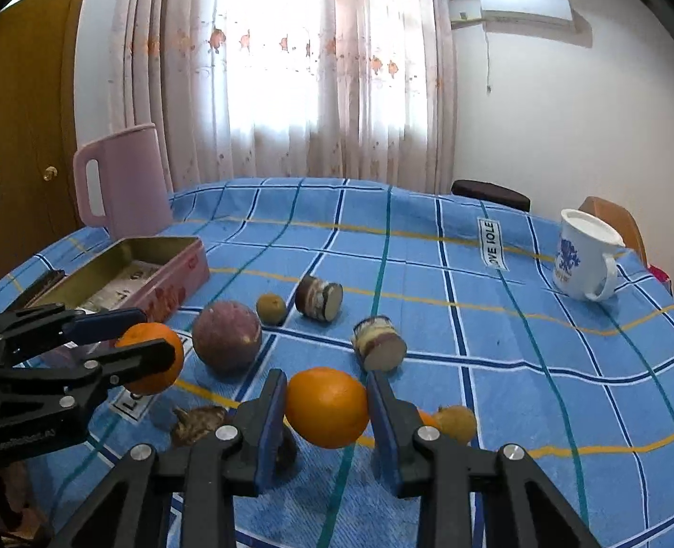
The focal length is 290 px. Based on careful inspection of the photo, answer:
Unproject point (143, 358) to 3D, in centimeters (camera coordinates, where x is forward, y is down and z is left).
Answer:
(11.5, 4.0, 9.5)

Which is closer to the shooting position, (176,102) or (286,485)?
(286,485)

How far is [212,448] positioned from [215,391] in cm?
12.7

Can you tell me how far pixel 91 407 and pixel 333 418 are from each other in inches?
3.92

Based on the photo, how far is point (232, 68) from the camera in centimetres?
93.6

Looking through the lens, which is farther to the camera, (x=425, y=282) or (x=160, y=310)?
(x=425, y=282)

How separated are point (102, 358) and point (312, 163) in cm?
149.1

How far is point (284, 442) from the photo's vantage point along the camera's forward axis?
128mm

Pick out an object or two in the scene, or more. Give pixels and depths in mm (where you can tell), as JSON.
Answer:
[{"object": "small brown fruit", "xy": [271, 308], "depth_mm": 236}, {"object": "yellowish fruit", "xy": [456, 422], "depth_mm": 133}, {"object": "pink jug", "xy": [124, 180], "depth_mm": 397}, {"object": "white mug", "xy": [584, 255]}]

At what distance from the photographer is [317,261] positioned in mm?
342

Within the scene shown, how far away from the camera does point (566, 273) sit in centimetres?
29.2

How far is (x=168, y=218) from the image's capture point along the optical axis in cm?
49.9

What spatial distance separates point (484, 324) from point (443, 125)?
91.38 inches

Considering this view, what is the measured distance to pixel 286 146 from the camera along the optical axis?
4.191 feet

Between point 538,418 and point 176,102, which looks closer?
point 538,418

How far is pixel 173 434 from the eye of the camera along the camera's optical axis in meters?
0.122

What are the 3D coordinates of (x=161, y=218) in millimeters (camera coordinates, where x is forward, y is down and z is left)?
(479, -115, 332)

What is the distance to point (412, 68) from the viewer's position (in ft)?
5.376
